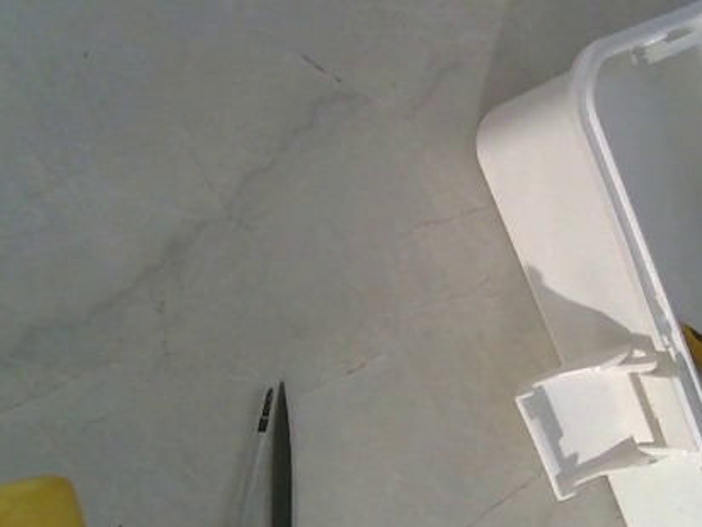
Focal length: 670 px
Depth reading at the spot at pixel x=580, y=500?
1: 48.5in
2: 23.8in
3: 5.7in
4: 11.7in
4
Depth reading at the spot at pixel x=643, y=261?
1: 2.0in
2: 8.9in
3: 4.3in
2
Depth reading at the spot at pixel x=399, y=4?
1: 10.8in
2: 16.3in
1
Depth reading at the spot at pixel x=167, y=478?
1: 5.2in
2: 8.6in
2
Depth reading at the spot at pixel x=636, y=169?
1: 21.3in
2: 7.8in
3: 12.9in
3
Depth reading at the spot at pixel x=227, y=89?
1: 9.4in
2: 33.1in
3: 17.6in
1
Range to the spot at pixel x=629, y=437?
1: 4.9in
2: 10.1in
3: 20.8in
2
Please determine how far apart the spot at pixel x=636, y=169 and the spot at pixel x=167, y=478 are.
1: 5.4in
2: 10.2in
2
